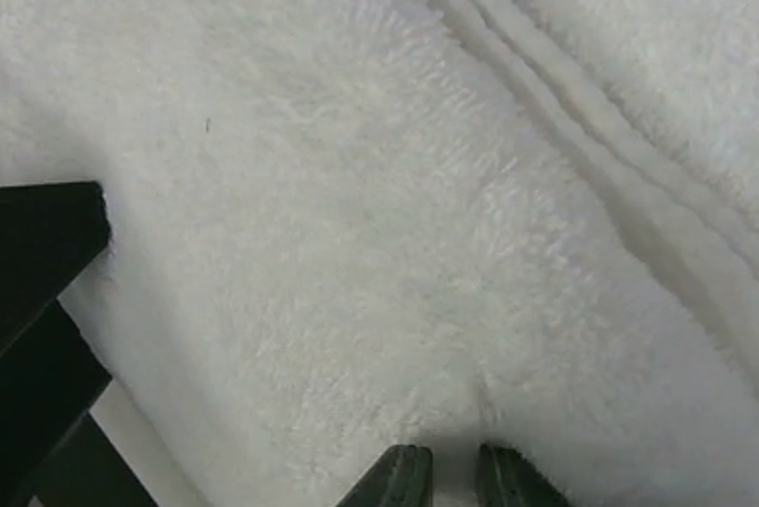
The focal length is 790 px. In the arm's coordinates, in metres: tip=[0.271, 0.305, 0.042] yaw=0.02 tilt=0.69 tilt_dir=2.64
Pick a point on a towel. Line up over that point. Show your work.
Towel: at (721, 157)
Spot straight below the gripper: (449, 446)
Offset right in the image ≈ 0.033 m
Offset up in the image ≈ 0.055 m
Image right, in the arm's axes = (cos(yaw), sin(yaw)) = (cos(0.02), sin(0.02)) = (1.000, 0.020)
Image up, in the arm's axes = (-sin(yaw), cos(yaw)) = (-0.020, 1.000)
Move = offset right · image right + offset up · image up = 0.033 · (1.000, 0.020) + 0.055 · (-0.020, 1.000) = (0.032, 0.056) m
Goal = tip + move = (0.271, 0.305) + (0.032, 0.056) = (0.303, 0.361) m
Distance to move = √(0.032² + 0.056²) = 0.064 m
Lined up to begin with (within 0.02 m)? 0.064 ≥ 0.02, so no
